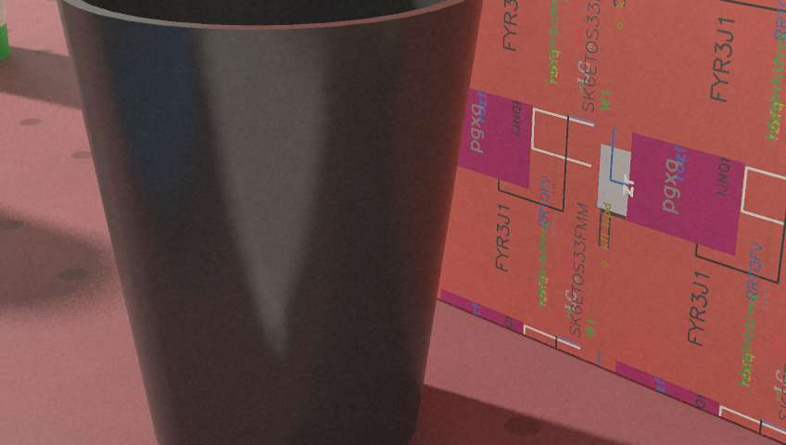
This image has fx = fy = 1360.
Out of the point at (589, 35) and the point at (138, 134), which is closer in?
The point at (138, 134)
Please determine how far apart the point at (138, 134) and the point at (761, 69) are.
Approx. 0.134 meters
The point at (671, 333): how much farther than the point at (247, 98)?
Approx. 0.079 meters
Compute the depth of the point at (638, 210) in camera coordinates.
Approx. 0.329 meters
